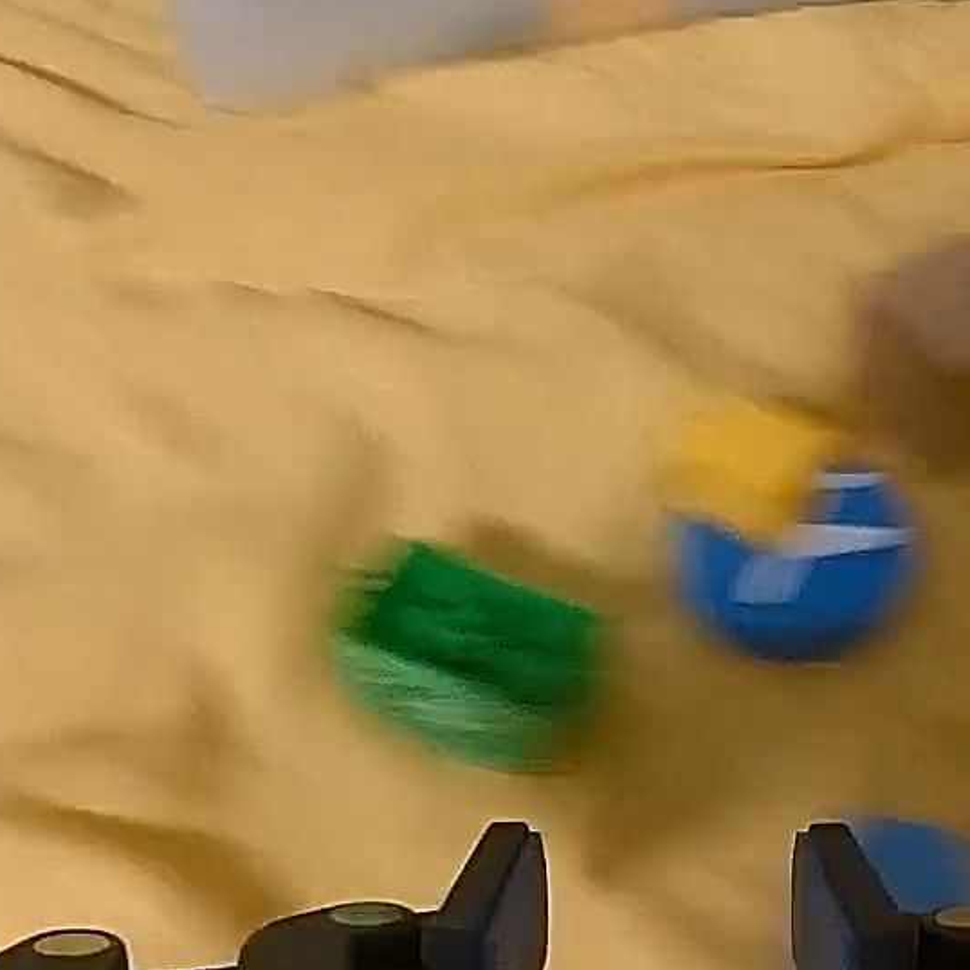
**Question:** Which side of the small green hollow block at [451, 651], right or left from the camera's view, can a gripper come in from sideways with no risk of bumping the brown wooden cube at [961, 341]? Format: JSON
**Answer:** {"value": "left"}

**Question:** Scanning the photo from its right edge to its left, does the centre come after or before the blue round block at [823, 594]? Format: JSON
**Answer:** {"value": "after"}

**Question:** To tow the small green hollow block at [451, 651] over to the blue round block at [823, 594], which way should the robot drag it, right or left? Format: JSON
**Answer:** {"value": "right"}

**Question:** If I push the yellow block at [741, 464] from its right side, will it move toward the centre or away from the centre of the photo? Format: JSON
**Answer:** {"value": "toward the centre"}

